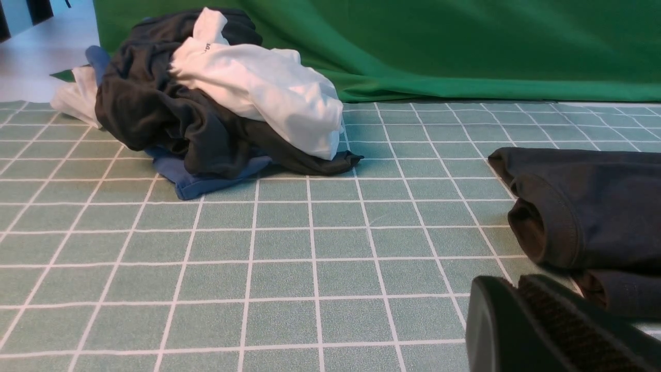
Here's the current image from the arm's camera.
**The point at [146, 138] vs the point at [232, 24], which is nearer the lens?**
The point at [146, 138]

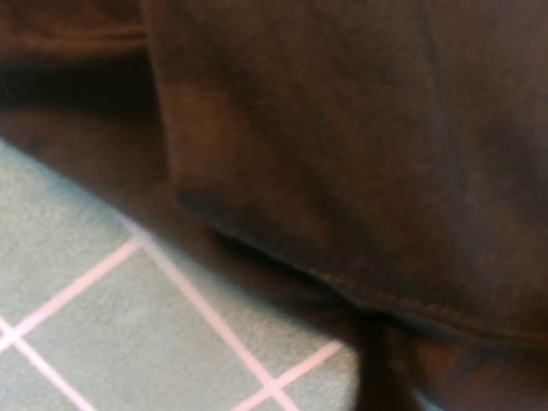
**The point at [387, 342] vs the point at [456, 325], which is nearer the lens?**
The point at [387, 342]

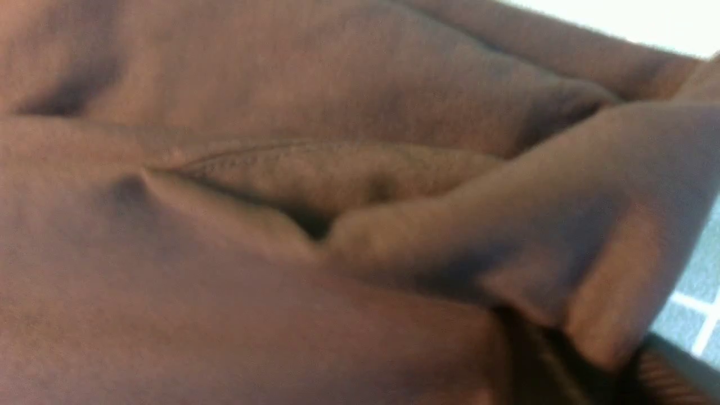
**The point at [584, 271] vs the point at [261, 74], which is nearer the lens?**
The point at [584, 271]

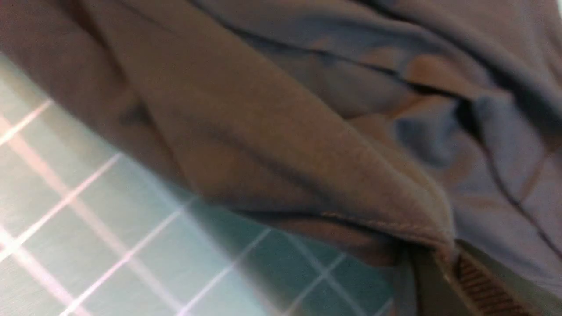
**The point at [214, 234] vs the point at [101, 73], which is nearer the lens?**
The point at [101, 73]

